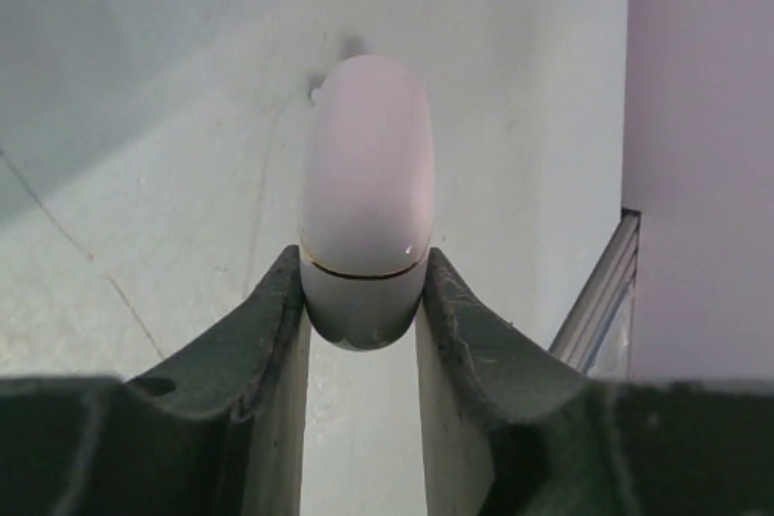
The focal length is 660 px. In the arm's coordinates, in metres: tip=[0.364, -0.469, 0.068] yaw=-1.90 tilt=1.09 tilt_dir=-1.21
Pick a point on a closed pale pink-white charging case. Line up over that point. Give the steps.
Closed pale pink-white charging case: pixel (367, 177)
Spot straight below the gripper: (197, 210)
Error right in the picture ≈ -0.030 m, after correcting for the viewing angle (in raw pixels, the point is right of the landing spot)
Error up in the picture ≈ 0.030 m
Picture right, in the arm's axes = (cos(yaw), sin(yaw)) = (cos(-1.90), sin(-1.90)) = (-0.323, -0.946)
Picture up, in the arm's axes = (-sin(yaw), cos(yaw)) = (0.946, -0.323)
Move = error right · picture right + error up · picture up = -0.030 · (-0.323, -0.946) + 0.030 · (0.946, -0.323) = (0.038, 0.019) m
Target = tip + move = (0.364, -0.469) + (0.038, 0.019) = (0.402, -0.450) m
Distance to move = √(0.038² + 0.019²) = 0.042 m
Lined up to begin with (within 0.02 m)? 0.042 ≥ 0.02, so no
